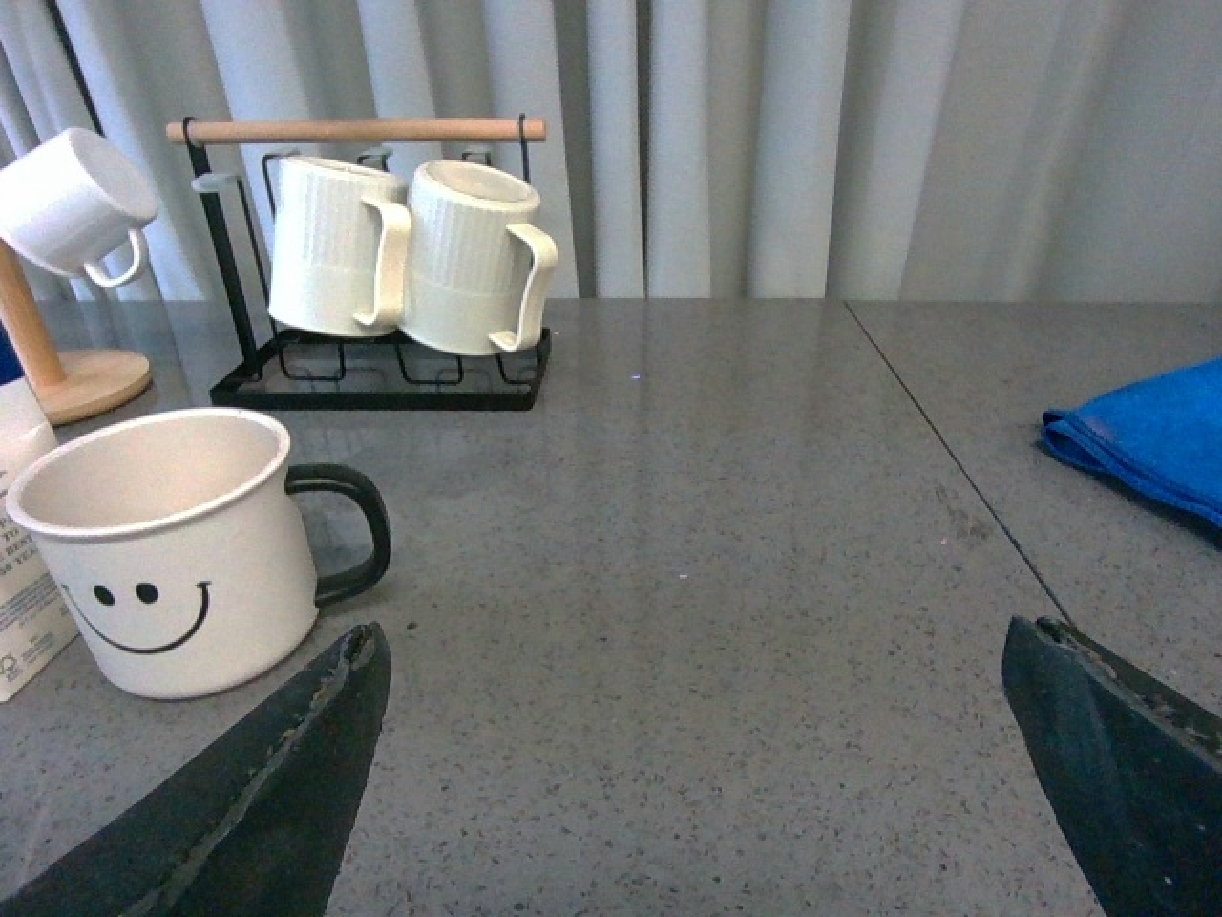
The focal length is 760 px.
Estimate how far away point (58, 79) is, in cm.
63.4
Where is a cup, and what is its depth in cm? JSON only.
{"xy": [161, 549], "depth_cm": 25.1}
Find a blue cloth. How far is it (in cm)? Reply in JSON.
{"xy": [1144, 440], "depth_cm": 42.1}
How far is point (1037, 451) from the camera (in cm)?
46.5
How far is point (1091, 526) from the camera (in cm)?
39.6
